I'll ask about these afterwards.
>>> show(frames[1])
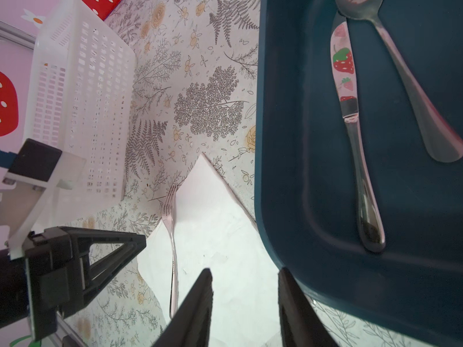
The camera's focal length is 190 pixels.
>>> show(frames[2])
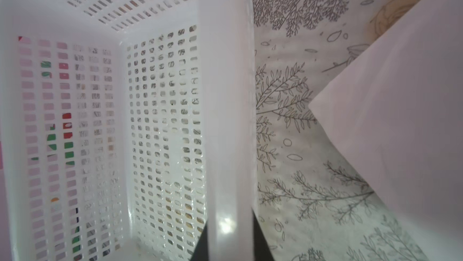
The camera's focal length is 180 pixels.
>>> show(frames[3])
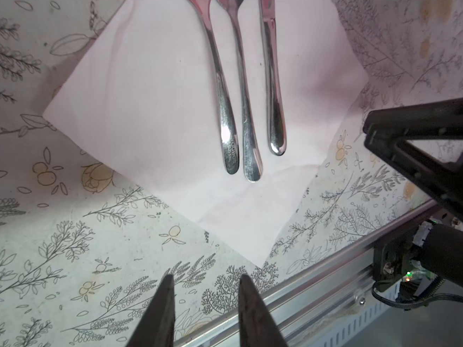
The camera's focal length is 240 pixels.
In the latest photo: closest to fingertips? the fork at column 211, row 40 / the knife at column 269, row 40 fork
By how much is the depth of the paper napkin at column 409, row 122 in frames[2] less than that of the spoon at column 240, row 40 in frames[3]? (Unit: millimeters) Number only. 70
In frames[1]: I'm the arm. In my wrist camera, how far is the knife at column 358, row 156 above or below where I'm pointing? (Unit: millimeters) up by 27
